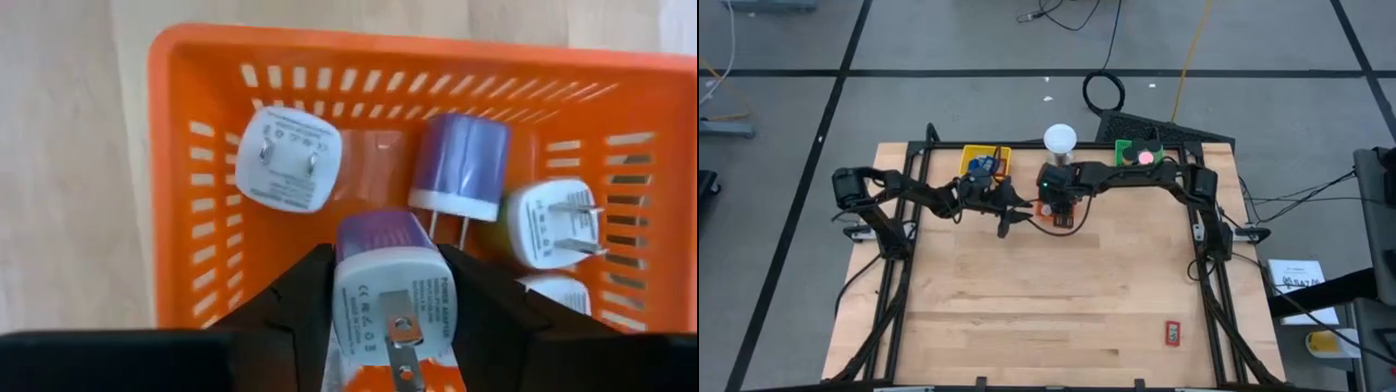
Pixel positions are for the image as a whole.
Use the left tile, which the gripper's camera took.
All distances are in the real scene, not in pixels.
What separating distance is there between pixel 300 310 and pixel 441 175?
80mm

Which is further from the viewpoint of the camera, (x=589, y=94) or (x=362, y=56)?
(x=589, y=94)

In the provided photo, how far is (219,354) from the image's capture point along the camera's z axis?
1.40 inches

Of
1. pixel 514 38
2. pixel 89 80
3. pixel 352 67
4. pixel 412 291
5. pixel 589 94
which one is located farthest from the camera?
pixel 514 38

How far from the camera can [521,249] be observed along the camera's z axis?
13.0 cm

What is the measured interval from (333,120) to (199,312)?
0.083m

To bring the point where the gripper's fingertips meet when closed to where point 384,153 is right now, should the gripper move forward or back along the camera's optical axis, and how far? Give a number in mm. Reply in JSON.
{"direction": "forward", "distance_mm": 43}

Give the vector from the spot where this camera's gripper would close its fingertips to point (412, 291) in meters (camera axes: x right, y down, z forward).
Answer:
(0.004, 0.003, -0.028)

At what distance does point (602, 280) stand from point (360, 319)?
116 mm

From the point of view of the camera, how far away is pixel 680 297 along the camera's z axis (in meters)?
0.116

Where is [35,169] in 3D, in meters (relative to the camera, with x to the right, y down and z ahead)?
(-0.127, -0.012, 0.142)

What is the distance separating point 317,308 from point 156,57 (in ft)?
0.233

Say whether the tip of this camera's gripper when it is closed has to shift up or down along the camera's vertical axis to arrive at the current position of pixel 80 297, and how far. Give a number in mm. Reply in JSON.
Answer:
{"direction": "down", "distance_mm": 23}

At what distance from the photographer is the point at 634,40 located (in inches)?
7.33

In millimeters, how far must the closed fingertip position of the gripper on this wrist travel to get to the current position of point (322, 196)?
27

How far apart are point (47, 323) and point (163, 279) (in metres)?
0.097

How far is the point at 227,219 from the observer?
0.125 m

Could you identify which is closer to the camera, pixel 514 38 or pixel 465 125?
pixel 465 125

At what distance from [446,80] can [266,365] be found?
0.101 m

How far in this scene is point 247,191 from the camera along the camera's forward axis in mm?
110

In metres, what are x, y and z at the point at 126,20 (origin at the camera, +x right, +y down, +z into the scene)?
(-0.094, -0.075, 0.148)

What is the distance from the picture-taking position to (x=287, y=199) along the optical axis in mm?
111

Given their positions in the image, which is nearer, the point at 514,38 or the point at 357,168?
the point at 357,168

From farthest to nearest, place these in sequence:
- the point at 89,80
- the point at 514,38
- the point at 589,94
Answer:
the point at 514,38 > the point at 89,80 > the point at 589,94

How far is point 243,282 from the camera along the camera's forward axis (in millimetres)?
140

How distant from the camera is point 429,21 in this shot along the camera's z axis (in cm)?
17.0

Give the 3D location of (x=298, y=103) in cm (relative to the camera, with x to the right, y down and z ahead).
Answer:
(-1.8, -3.3, 12.4)
